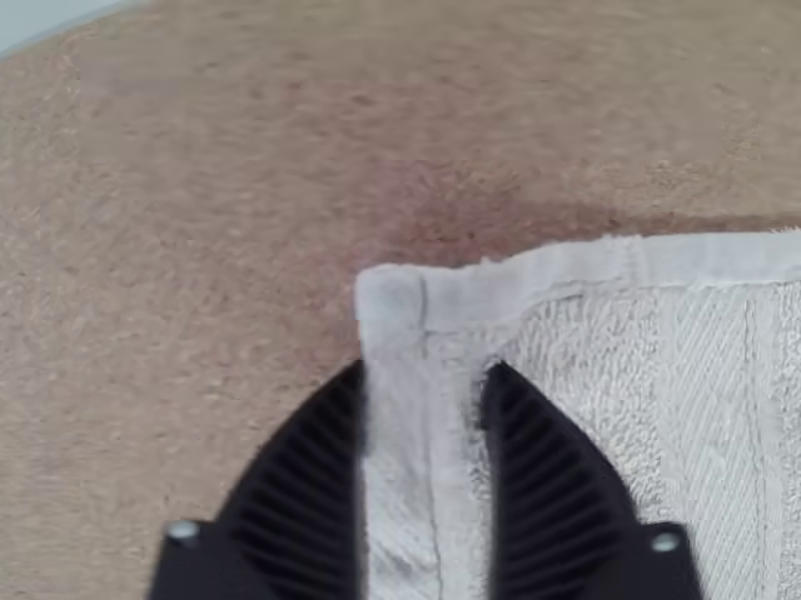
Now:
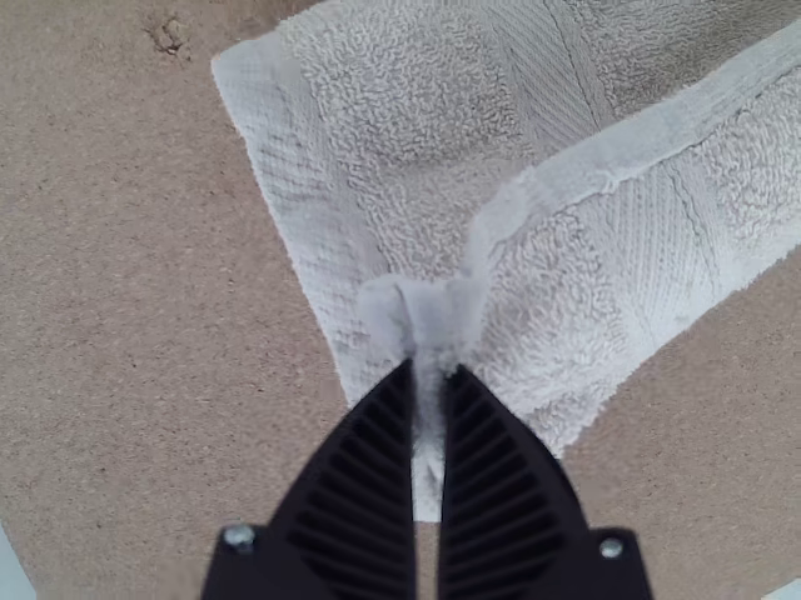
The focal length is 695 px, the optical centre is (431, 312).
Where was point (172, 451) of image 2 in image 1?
out of view
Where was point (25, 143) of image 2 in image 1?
out of view
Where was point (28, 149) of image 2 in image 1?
out of view
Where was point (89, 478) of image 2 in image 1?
out of view
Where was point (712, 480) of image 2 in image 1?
out of view
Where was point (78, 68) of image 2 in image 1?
out of view
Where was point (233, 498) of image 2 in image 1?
out of view
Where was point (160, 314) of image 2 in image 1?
out of view
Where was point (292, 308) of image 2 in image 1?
out of view
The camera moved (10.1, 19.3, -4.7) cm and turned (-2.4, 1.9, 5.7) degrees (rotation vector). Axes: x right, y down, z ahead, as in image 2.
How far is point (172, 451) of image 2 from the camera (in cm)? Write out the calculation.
In image 1: out of view, so can't triangulate
Depth ≈ 20.0 cm
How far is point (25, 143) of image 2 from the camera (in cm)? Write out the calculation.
In image 1: out of view, so can't triangulate
Depth ≈ 18.2 cm
